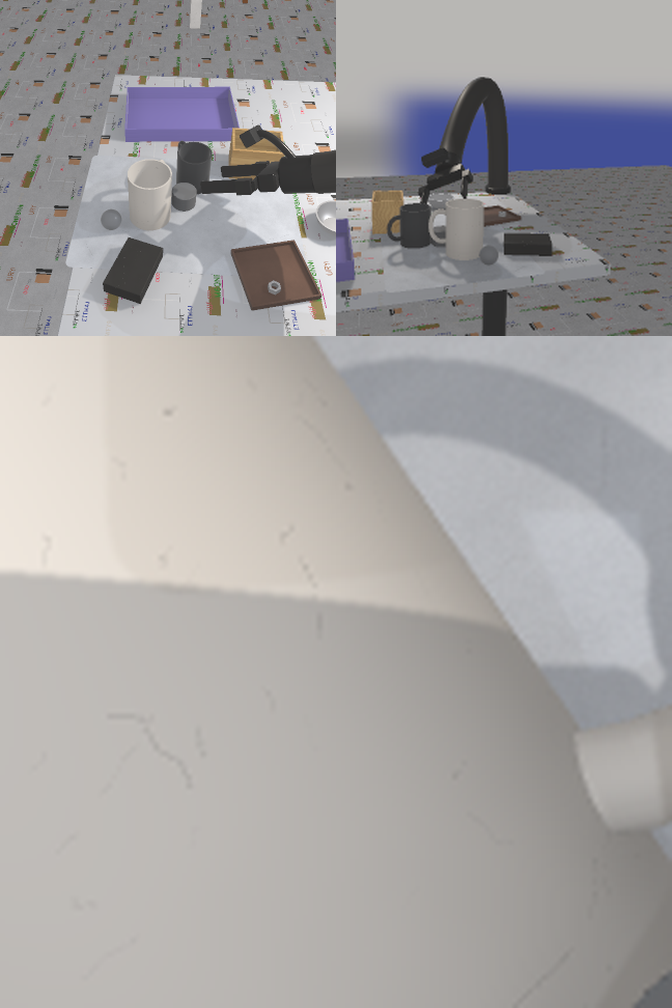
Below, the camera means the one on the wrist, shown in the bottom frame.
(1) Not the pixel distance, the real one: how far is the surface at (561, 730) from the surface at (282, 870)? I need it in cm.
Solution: around 4 centimetres
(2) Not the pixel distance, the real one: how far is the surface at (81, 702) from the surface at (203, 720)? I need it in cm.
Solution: around 1 centimetre
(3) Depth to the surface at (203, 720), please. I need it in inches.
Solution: around 6 inches
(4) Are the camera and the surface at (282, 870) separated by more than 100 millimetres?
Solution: yep
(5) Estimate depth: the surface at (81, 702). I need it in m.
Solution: around 0.16 metres
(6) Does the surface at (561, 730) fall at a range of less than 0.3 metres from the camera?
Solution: yep
